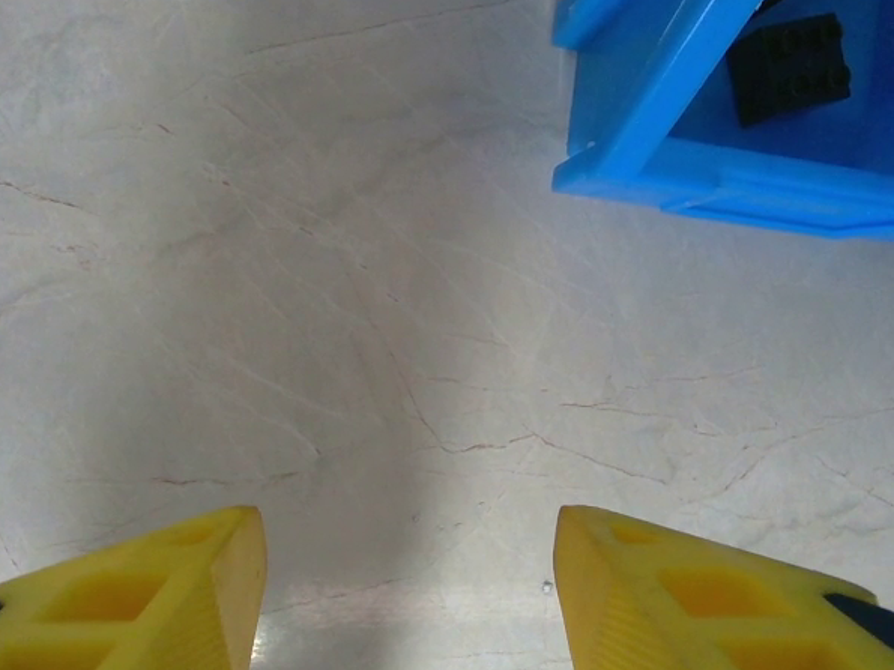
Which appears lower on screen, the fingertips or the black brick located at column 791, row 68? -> the fingertips
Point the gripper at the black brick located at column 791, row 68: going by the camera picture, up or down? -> up
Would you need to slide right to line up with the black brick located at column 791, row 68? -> yes
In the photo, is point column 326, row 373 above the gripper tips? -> yes
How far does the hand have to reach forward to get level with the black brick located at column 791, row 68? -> 16.6 cm
